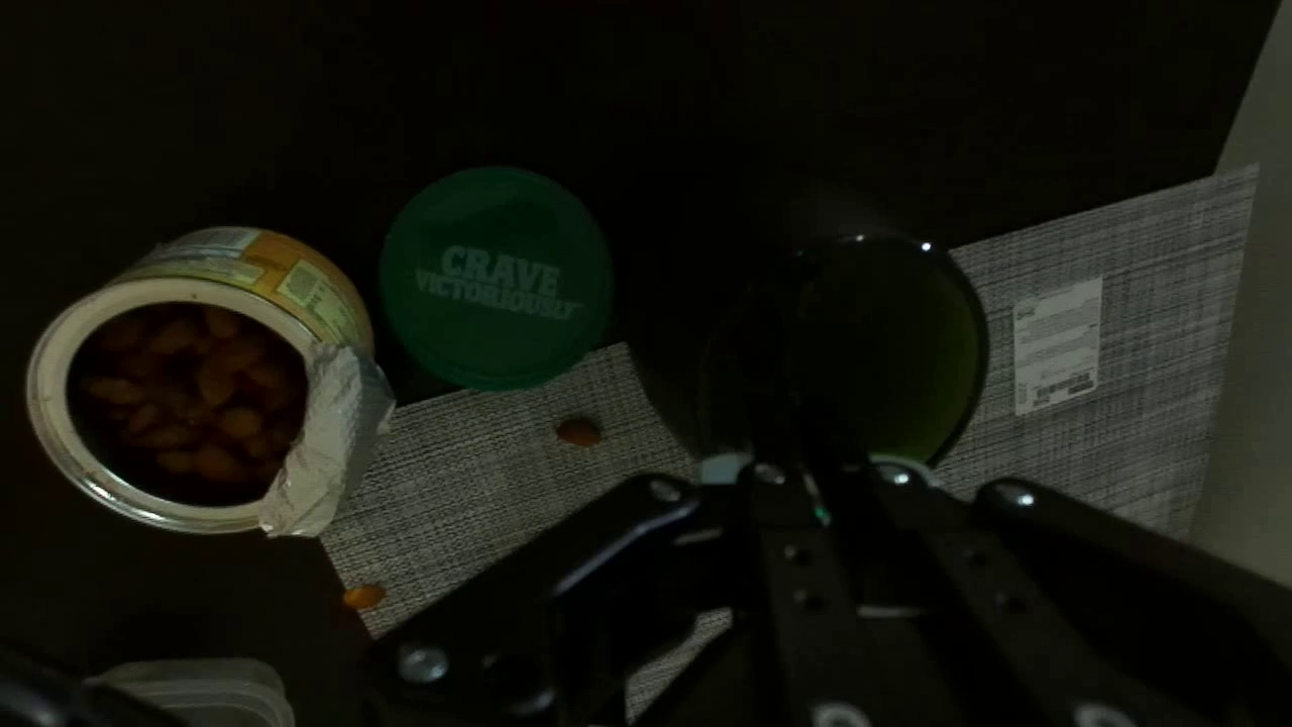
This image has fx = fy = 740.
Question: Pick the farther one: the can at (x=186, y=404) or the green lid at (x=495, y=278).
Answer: The green lid.

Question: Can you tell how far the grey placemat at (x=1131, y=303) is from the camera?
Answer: 34.9 cm.

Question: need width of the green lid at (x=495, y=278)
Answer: 8.5 cm.

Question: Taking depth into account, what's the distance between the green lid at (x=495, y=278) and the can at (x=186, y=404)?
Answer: 10.9 cm.

